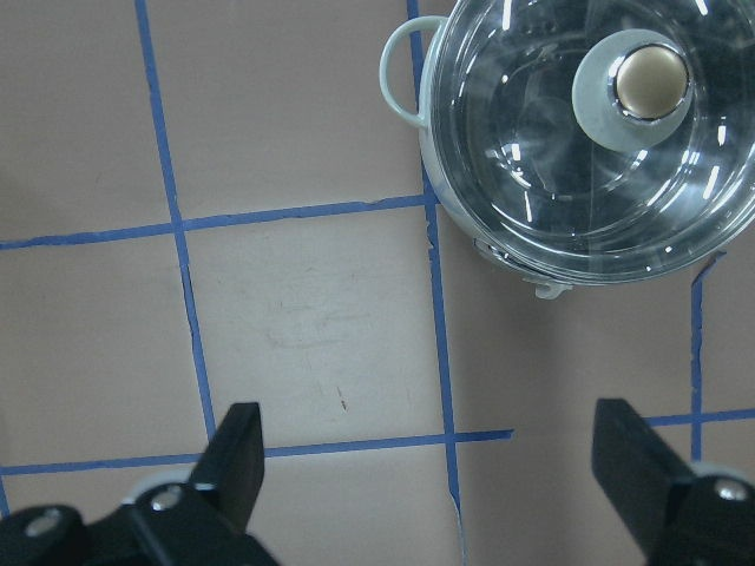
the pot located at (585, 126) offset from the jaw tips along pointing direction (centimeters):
20
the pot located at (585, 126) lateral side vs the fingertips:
right
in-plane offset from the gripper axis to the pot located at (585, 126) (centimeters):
10 to the right and 9 up
